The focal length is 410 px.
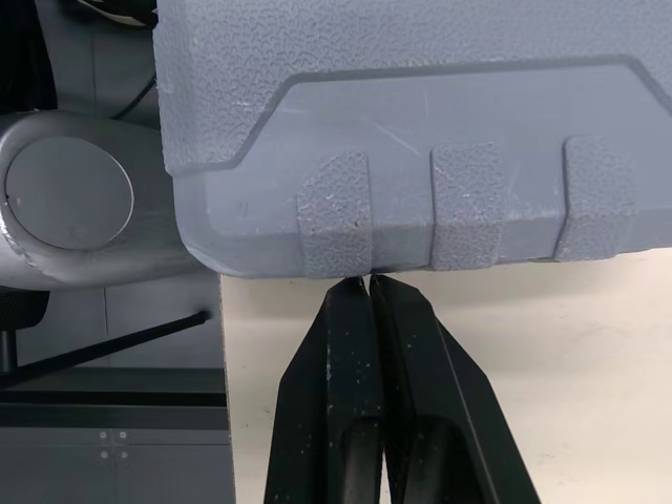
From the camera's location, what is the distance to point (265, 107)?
77 millimetres

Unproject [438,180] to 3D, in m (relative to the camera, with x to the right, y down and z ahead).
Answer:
(0.019, -0.014, 0.076)

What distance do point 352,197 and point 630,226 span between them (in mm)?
54

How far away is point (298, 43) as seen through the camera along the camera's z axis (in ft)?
0.251

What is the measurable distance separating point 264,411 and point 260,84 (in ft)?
0.330

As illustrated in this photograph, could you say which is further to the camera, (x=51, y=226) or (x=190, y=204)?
(x=51, y=226)

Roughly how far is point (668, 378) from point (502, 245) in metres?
0.098

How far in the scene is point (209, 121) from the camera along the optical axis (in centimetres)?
7.8

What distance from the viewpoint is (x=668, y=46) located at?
3.04 inches

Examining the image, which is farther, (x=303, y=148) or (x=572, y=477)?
(x=572, y=477)

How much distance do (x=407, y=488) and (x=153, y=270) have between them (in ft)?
0.696

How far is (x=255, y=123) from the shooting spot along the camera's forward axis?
0.078 metres

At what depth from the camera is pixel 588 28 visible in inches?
3.04

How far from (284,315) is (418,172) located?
0.071 meters

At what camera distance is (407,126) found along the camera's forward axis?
7.7cm

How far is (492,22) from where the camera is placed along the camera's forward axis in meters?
0.077

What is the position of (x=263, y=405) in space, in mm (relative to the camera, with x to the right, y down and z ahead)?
(-24, 49, 132)

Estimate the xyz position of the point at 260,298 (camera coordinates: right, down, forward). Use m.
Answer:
(-0.024, 0.014, 0.129)

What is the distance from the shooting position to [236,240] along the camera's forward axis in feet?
0.259

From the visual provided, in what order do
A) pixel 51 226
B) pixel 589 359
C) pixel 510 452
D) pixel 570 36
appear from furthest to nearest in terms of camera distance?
pixel 51 226 → pixel 589 359 → pixel 570 36 → pixel 510 452

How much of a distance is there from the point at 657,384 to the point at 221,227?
14.4 centimetres

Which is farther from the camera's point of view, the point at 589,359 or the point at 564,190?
the point at 589,359

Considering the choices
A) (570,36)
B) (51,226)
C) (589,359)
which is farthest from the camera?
(51,226)
